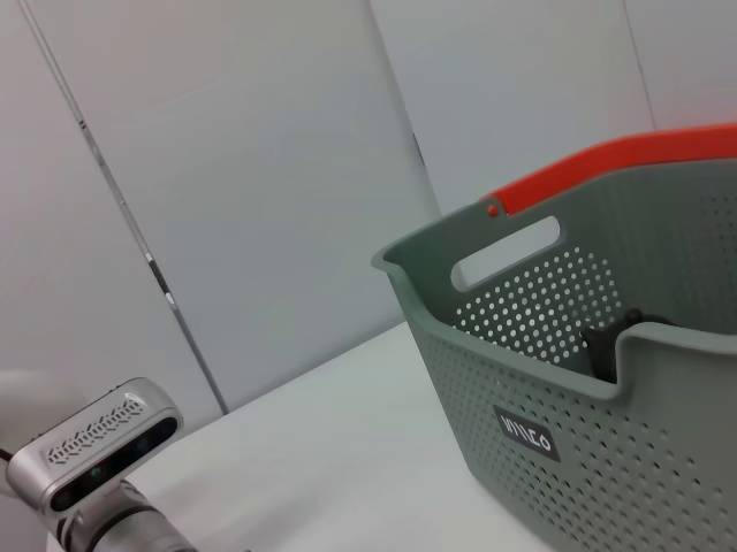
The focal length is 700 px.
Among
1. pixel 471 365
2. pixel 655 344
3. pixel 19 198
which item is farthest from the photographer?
pixel 19 198

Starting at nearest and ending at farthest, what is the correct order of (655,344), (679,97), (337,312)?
1. (655,344)
2. (679,97)
3. (337,312)

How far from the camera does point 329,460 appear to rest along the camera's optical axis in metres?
0.682

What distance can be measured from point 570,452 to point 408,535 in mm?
208

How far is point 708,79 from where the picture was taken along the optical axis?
1.725ft

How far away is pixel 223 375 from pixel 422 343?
1.541ft

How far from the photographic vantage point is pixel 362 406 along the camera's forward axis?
2.510 ft

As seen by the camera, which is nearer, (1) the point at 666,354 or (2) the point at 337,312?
(1) the point at 666,354

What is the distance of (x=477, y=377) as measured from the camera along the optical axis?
1.427 ft

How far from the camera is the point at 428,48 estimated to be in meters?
0.819

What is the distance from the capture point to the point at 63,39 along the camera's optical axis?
2.551 ft

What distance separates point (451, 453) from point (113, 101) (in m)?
0.547

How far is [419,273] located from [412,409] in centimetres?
21.2

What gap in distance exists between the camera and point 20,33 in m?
0.762

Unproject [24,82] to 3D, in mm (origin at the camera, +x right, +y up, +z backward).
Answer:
(-384, 216, -772)

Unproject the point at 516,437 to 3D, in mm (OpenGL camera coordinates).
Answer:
(85, -96, -424)

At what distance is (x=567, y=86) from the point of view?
65.6 centimetres

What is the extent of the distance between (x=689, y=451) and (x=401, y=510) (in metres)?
0.320

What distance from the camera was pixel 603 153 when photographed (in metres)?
0.598

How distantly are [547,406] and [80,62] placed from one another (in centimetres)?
67.0

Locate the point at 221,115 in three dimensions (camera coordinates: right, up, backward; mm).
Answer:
(-187, 199, -849)

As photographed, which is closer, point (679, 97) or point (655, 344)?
point (655, 344)

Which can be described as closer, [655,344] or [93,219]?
[655,344]
